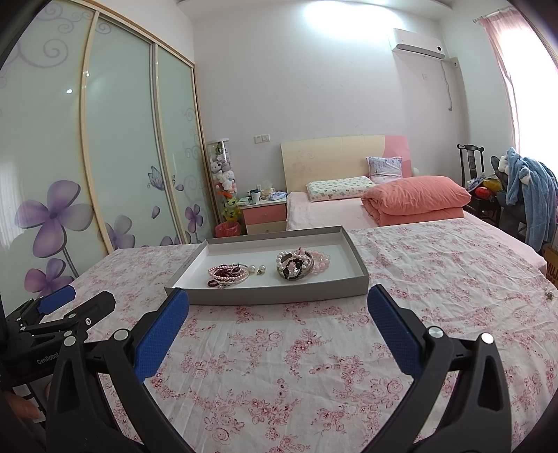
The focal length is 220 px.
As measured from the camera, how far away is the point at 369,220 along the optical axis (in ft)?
4.480

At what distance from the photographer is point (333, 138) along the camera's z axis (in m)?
2.143

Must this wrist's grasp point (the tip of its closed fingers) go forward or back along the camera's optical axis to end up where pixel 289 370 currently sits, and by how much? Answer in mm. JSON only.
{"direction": "forward", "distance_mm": 63}

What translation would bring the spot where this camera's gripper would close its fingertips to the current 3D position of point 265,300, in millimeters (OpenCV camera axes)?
(-20, 72, 172)

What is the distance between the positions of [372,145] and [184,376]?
8.164 ft

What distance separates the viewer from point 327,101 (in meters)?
2.066

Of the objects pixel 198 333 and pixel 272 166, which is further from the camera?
pixel 272 166

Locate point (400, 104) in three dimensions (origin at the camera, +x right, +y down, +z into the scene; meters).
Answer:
(1.462, -1.470, 1.975)

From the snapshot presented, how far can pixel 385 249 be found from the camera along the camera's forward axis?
400 mm

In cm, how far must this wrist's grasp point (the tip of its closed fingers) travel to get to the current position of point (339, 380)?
13.9

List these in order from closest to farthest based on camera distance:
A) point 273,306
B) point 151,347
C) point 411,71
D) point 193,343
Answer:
point 151,347
point 193,343
point 273,306
point 411,71

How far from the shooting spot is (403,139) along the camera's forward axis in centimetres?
206.5

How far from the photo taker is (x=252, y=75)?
2007 millimetres

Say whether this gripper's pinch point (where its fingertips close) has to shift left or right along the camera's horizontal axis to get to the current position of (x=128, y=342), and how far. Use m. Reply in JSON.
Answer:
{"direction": "left", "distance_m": 0.055}

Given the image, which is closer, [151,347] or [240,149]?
[151,347]

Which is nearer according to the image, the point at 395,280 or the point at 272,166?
the point at 395,280

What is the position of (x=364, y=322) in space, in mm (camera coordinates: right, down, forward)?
(109, 123, 239)

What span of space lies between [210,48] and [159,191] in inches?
77.42

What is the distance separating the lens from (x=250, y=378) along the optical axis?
186 millimetres

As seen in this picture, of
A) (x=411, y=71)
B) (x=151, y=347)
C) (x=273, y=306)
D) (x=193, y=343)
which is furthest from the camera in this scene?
(x=411, y=71)

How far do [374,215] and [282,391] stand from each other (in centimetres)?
139.7

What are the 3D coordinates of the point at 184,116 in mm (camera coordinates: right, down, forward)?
(-969, -1121, 1849)

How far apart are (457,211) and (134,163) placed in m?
2.185

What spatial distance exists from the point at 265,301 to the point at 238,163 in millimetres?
2266

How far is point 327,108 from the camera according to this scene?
209.4cm

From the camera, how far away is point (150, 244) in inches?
52.20

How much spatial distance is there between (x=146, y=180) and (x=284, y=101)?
1.654 metres
